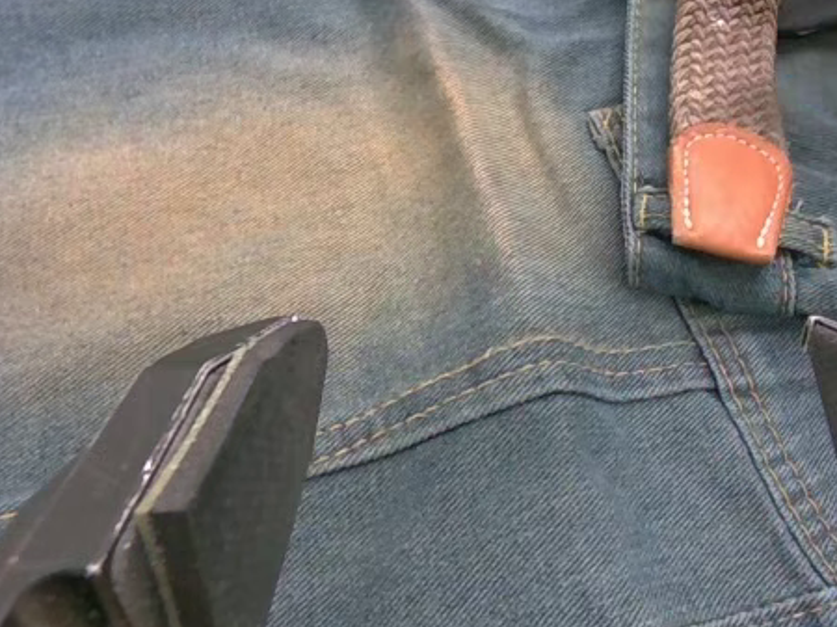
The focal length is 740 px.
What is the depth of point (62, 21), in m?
0.21
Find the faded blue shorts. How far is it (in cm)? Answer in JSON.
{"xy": [352, 99], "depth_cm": 20.3}
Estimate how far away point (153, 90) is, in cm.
19.8
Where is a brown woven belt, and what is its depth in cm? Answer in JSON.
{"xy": [730, 162], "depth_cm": 18.6}
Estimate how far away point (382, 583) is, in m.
0.14
